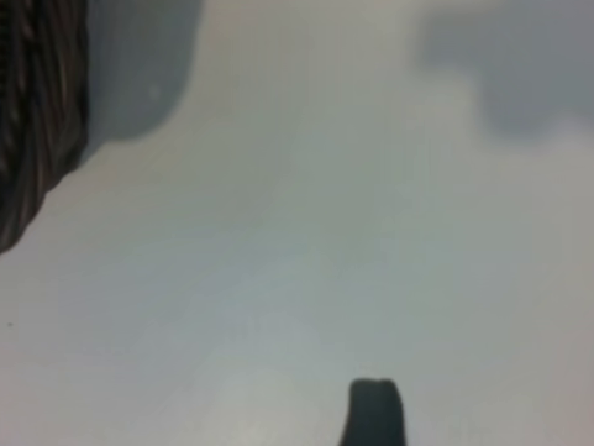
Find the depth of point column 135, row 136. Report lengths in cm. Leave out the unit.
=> 25.5
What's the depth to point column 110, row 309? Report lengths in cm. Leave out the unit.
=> 26.4
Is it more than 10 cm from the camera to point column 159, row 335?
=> yes
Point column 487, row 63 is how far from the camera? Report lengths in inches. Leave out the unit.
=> 9.4
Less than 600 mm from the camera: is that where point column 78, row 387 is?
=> yes
